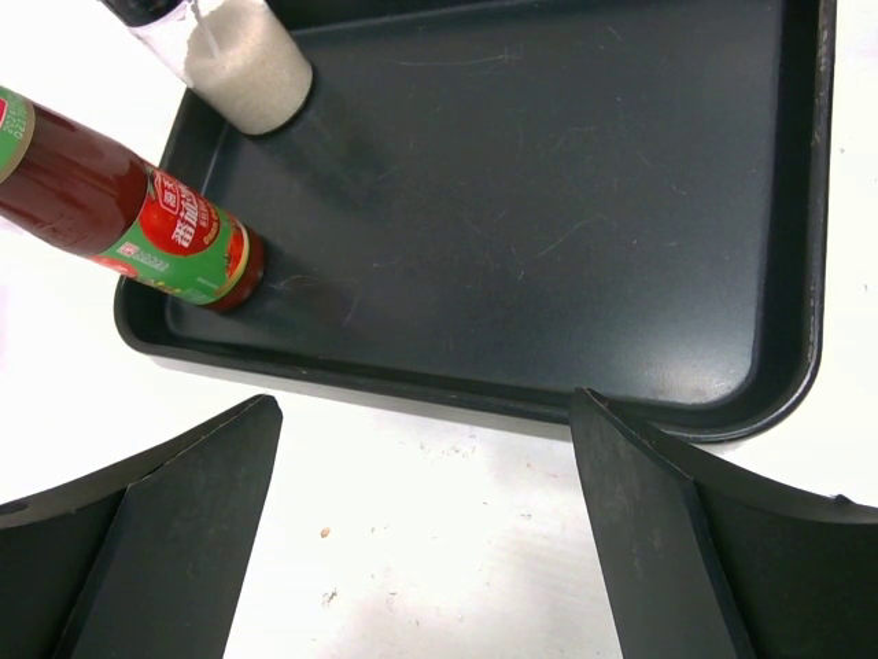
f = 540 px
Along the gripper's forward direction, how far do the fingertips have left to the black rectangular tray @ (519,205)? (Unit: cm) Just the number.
13.1
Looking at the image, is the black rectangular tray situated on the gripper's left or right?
right
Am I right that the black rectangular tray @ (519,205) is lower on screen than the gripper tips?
no
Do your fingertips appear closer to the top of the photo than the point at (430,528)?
yes
